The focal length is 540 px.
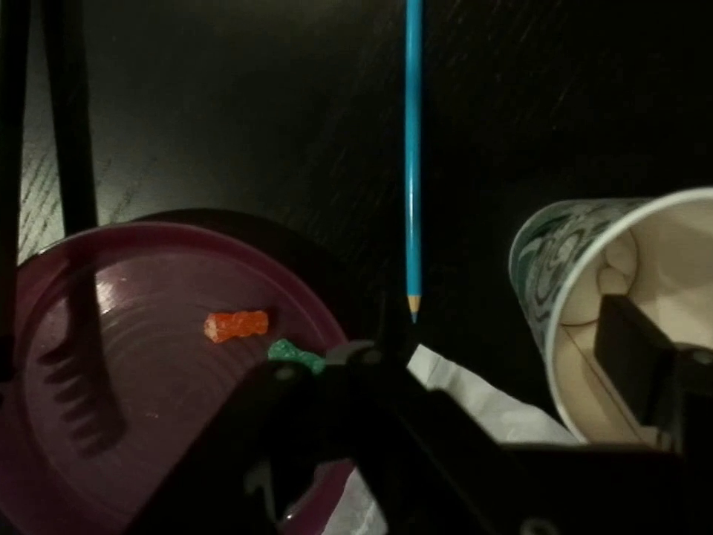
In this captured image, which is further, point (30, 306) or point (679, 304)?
point (30, 306)

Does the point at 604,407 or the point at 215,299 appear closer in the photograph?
the point at 604,407

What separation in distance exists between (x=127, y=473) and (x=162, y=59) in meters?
0.20

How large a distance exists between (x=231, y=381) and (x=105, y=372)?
0.06 metres

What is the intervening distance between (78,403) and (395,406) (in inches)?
9.36

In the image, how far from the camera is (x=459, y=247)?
0.26m

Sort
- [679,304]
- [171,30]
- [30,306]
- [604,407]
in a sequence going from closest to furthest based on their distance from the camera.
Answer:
[604,407] < [679,304] < [171,30] < [30,306]

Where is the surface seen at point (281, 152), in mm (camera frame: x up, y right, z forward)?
(53, -34, 253)

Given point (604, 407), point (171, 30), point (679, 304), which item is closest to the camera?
point (604, 407)

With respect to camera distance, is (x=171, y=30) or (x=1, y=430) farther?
(x=1, y=430)

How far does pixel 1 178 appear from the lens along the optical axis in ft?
0.76

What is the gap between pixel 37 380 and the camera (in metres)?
0.28

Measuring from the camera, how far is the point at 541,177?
0.25 m

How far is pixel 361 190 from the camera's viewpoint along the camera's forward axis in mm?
255

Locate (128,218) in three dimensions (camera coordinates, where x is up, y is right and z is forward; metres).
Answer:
(0.023, -0.106, 0.264)

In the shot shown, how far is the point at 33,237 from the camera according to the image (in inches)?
10.56

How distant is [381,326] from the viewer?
269 mm

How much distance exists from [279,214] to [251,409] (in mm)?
164

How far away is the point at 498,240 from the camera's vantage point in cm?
25.7

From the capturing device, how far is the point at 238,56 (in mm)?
245

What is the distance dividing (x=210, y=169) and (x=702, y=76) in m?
0.23

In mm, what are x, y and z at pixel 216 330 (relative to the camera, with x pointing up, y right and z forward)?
(-30, -65, 262)

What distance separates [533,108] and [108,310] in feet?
0.72
